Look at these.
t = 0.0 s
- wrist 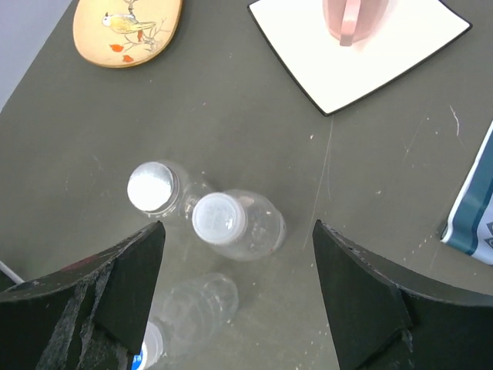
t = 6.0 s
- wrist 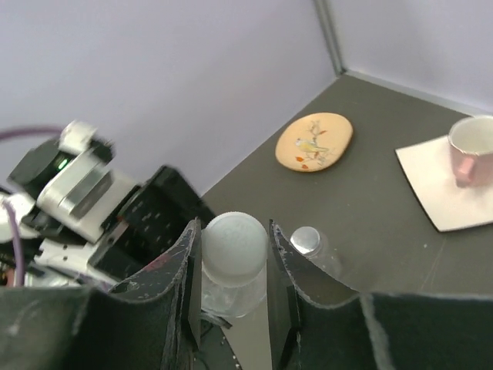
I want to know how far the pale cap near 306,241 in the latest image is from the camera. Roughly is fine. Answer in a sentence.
Relative to the camera, the pale cap near 306,241 in the latest image sits at a depth of 508 millimetres.
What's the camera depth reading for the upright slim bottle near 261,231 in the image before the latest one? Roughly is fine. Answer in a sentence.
In camera coordinates, the upright slim bottle near 261,231 in the image before the latest one has a depth of 247 millimetres.
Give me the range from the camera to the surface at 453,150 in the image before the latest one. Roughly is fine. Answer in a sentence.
The surface at 453,150 in the image before the latest one has a depth from the camera of 373 millimetres.
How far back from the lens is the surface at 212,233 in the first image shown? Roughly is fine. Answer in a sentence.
Along the camera's viewing axis, the surface at 212,233 in the first image shown is 185 millimetres out.
